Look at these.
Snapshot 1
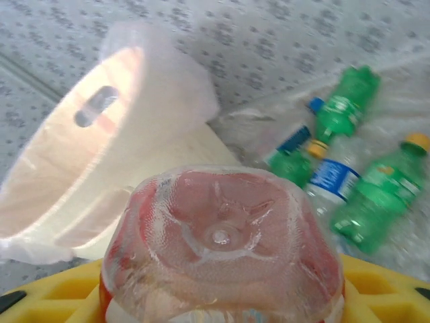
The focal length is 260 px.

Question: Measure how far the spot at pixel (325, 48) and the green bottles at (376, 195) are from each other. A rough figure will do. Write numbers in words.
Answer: Twelve inches.

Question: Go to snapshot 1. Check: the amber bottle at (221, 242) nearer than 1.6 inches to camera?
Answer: No.

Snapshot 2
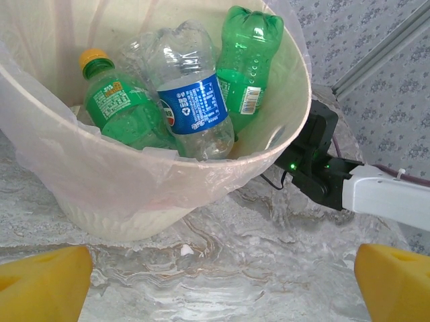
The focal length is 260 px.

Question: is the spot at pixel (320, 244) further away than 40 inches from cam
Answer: No.

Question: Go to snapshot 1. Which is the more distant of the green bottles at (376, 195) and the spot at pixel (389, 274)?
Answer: The green bottles at (376, 195).

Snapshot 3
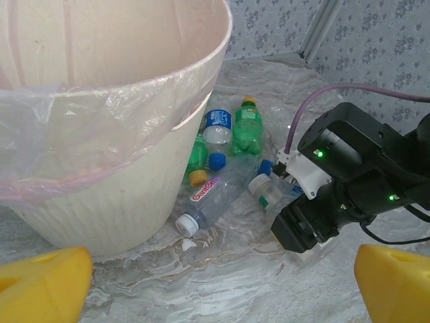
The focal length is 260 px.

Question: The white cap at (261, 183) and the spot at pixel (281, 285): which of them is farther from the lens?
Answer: The white cap at (261, 183).

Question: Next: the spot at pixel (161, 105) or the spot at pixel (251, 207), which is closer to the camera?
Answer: The spot at pixel (161, 105).

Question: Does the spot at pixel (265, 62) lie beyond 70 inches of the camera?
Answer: No.

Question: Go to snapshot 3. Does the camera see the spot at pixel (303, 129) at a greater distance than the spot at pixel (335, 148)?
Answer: Yes.

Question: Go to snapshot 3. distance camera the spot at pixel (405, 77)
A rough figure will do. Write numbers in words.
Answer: Twenty-six inches.

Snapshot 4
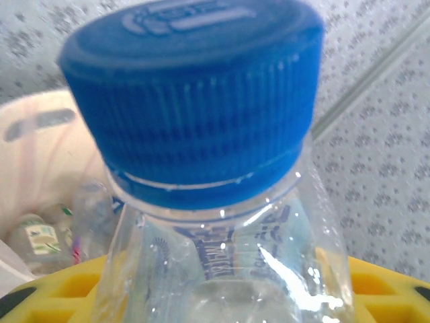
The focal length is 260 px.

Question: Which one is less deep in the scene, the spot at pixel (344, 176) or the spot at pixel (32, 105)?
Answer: The spot at pixel (32, 105).

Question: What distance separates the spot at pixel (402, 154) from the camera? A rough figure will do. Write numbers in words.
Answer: Twenty-eight inches.

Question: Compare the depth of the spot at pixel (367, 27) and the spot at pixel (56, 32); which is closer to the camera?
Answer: The spot at pixel (56, 32).

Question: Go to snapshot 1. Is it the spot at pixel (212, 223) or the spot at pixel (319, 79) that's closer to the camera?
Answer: The spot at pixel (212, 223).

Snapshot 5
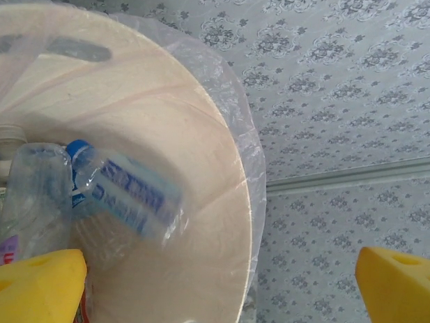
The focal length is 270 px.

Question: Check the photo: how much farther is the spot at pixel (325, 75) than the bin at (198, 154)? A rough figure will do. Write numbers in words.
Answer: Seven inches.

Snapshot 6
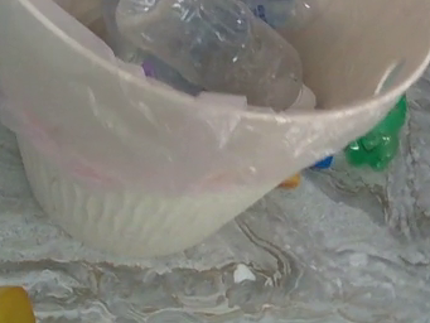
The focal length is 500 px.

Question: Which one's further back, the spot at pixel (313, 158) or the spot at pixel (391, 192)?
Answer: The spot at pixel (391, 192).

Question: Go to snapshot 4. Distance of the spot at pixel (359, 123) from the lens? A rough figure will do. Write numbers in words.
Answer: Thirty-two inches.

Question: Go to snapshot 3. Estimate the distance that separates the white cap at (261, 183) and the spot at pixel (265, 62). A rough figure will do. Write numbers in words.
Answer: Eighteen inches.

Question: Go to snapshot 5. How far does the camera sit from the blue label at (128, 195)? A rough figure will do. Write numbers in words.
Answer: Eleven inches.

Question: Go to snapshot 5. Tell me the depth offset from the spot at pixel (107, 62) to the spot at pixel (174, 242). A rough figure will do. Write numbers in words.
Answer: Four inches.

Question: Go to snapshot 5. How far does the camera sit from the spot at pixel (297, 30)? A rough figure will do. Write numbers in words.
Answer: Sixteen inches.

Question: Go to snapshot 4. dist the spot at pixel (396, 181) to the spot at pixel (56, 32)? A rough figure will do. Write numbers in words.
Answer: Thirty-four inches.

